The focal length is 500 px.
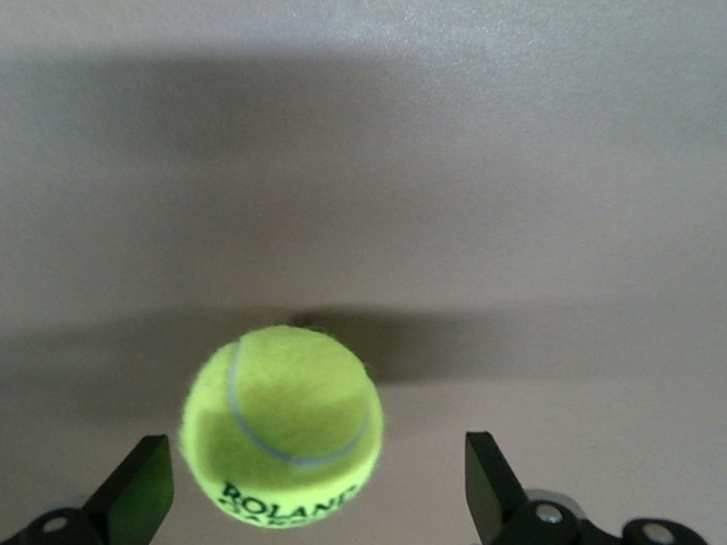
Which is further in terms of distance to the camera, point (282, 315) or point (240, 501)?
point (282, 315)

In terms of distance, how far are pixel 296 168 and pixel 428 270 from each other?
0.061 m

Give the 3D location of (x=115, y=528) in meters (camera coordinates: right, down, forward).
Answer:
(-0.057, 0.059, 0.114)

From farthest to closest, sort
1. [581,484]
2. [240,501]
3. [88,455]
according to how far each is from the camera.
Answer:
[581,484] > [88,455] > [240,501]

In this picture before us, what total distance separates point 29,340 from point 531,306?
0.194m

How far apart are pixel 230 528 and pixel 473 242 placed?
0.562 feet

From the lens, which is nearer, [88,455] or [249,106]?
[249,106]

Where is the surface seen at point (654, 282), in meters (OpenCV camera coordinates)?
(0.111, 0.004, 0.193)

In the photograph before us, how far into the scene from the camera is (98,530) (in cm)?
11.1

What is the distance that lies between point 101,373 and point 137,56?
0.121 m

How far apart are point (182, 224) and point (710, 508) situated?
10.61 inches

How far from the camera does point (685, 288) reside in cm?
19.5

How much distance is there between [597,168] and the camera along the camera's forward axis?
0.175 metres

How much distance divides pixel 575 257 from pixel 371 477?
0.127m

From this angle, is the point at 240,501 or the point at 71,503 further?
the point at 71,503

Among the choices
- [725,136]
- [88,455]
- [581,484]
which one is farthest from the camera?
[581,484]

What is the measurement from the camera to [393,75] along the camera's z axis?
0.160 meters

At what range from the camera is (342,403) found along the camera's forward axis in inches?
6.05

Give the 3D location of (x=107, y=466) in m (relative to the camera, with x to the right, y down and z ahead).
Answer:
(-0.111, 0.084, 0.214)

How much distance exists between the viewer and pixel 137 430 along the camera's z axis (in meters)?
0.207

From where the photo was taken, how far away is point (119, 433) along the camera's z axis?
20.7 cm

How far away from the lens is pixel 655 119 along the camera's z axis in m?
0.170

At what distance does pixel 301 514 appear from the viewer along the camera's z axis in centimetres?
14.8
